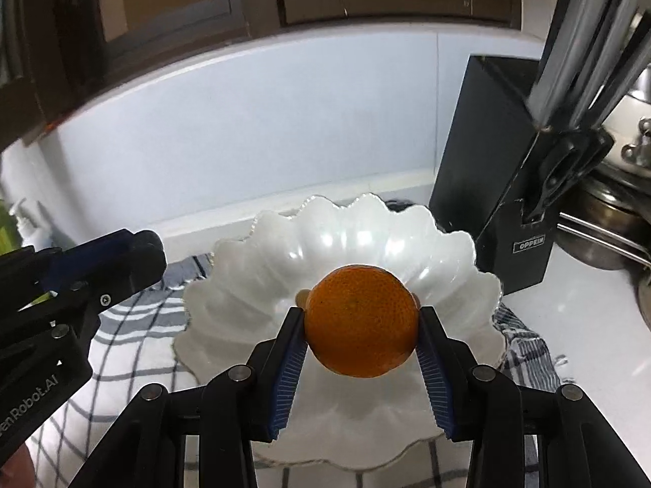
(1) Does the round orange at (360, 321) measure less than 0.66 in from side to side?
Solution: no
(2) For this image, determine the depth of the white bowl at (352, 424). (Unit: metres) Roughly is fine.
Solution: approx. 0.21 m
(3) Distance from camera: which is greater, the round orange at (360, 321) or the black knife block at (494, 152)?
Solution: the black knife block
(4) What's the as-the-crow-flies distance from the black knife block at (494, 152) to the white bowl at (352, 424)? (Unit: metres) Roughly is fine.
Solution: approx. 0.25 m
